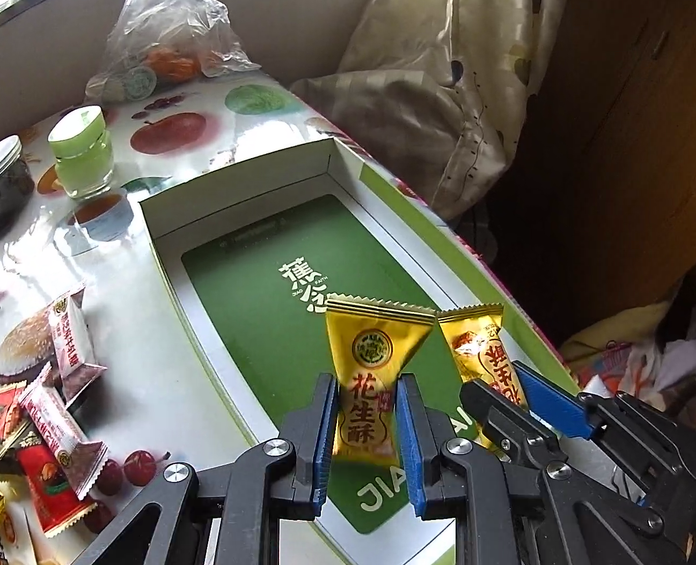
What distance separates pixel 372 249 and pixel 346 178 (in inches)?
2.44

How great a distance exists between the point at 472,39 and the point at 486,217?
0.389 m

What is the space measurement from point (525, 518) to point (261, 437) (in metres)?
0.119

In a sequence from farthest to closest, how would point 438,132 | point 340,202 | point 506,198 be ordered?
1. point 506,198
2. point 438,132
3. point 340,202

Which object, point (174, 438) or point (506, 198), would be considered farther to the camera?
point (506, 198)

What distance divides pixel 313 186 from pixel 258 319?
0.117 m

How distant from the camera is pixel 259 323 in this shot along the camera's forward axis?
6.81 inches

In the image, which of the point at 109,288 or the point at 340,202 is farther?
the point at 340,202

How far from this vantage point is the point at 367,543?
117 millimetres

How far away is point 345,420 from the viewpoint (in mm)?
113

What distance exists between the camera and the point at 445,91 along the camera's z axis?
49.3 centimetres

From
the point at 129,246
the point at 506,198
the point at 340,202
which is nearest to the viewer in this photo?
the point at 129,246

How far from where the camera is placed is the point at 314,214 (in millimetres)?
226

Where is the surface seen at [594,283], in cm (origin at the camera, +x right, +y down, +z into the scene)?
(64.3, -0.6, 68.8)

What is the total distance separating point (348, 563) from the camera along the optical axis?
4.29 inches

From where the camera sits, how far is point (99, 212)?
0.201 meters

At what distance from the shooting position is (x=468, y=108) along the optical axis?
47.2 cm

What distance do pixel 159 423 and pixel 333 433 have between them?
102 mm

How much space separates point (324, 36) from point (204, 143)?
1.437 feet

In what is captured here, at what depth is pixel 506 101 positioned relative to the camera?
456 mm

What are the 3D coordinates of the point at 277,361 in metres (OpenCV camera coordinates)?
(-0.036, 0.040, 0.163)

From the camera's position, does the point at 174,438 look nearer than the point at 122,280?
Yes

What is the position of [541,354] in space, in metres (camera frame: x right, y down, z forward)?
(0.108, 0.039, 0.158)
